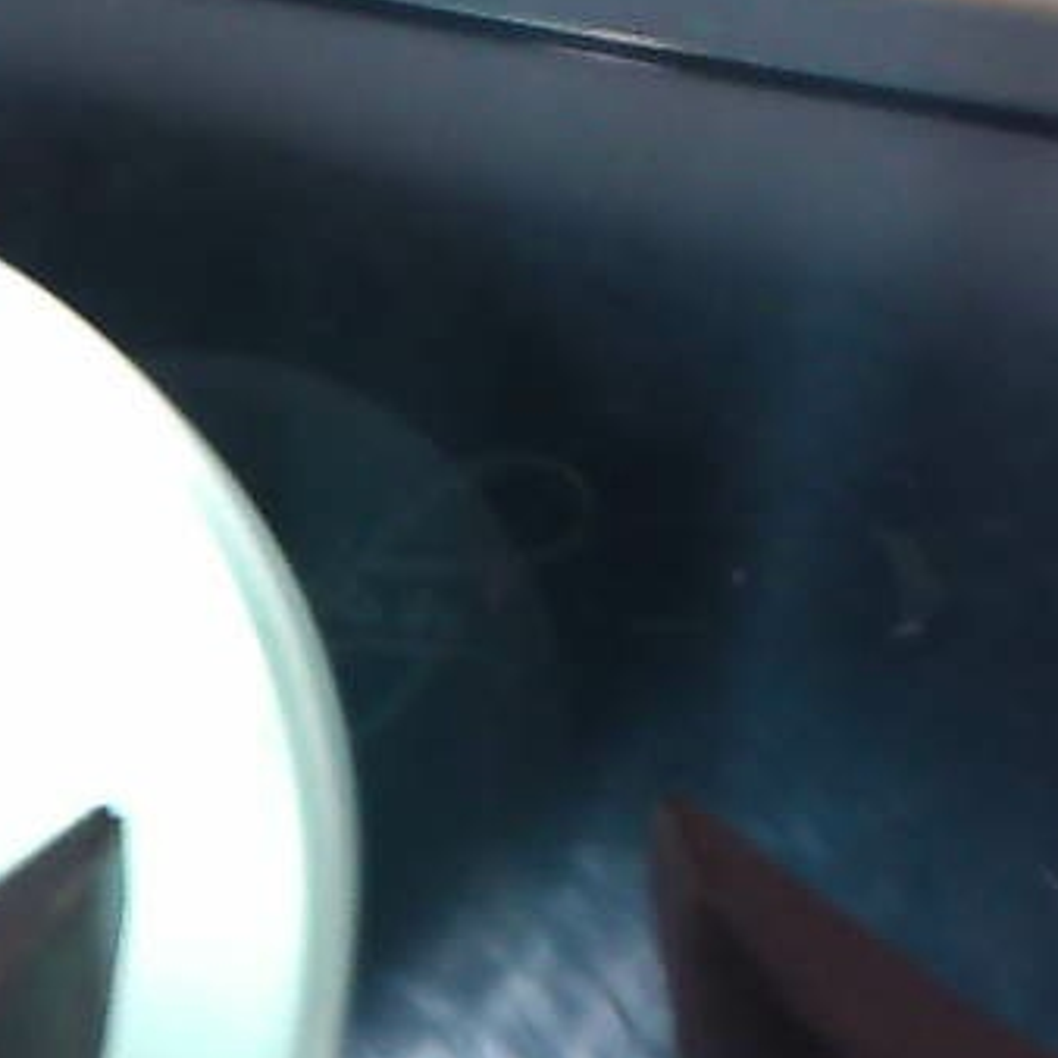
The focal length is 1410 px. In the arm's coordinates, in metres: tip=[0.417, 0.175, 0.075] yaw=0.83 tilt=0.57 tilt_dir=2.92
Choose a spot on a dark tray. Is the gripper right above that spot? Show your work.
Dark tray: at (784, 402)
Spot straight below the gripper: (393, 848)
Offset right in the picture ≈ 0.032 m
Offset up in the picture ≈ 0.045 m
Picture right, in the arm's axes = (cos(yaw), sin(yaw)) = (cos(0.83), sin(0.83)) = (0.675, 0.738)
Picture up, in the arm's axes = (-sin(yaw), cos(yaw)) = (-0.738, 0.675)
Move = offset right * picture right + offset up * picture up = 0.032 * (0.675, 0.738) + 0.045 * (-0.738, 0.675) = (-0.012, 0.054) m
New position = tip + move = (0.417, 0.175) + (-0.012, 0.054) = (0.405, 0.229) m
Distance to move = sqrt((-0.012)^2 + 0.054^2) = 0.055 m
Lined up (within 0.02 m)? 0.055 >= 0.02, so no
